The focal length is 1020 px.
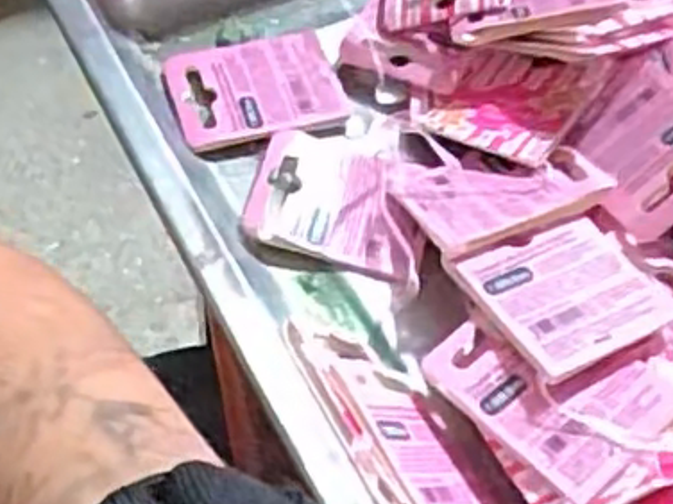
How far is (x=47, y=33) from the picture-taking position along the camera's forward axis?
4.531ft

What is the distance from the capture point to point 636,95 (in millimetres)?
342

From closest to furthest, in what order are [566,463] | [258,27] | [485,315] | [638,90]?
[566,463], [485,315], [638,90], [258,27]

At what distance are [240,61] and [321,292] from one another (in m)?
0.096

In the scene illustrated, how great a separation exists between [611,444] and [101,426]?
0.454 feet

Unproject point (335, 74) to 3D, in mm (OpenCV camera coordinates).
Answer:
(-1, -65, 372)

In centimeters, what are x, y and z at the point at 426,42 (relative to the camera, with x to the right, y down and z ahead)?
(3.2, -7.5, 36.7)

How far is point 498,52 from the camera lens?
359mm

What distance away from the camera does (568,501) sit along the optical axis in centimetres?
27.0

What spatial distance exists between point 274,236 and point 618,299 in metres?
0.106

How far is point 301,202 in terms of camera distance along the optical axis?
338 millimetres

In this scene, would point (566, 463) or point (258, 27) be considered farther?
point (258, 27)

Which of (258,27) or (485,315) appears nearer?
(485,315)

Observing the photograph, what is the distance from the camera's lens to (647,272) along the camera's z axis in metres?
0.313

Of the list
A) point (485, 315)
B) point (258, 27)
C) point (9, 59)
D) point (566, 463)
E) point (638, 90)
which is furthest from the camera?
point (9, 59)

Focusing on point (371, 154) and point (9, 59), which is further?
point (9, 59)

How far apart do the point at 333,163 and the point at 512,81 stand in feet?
0.225

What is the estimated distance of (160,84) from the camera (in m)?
0.372

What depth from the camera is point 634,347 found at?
291 mm

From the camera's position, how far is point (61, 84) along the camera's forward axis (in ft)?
4.485

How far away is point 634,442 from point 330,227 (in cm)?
11.4

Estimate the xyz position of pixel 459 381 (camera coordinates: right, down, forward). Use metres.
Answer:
(0.034, 0.036, 0.293)
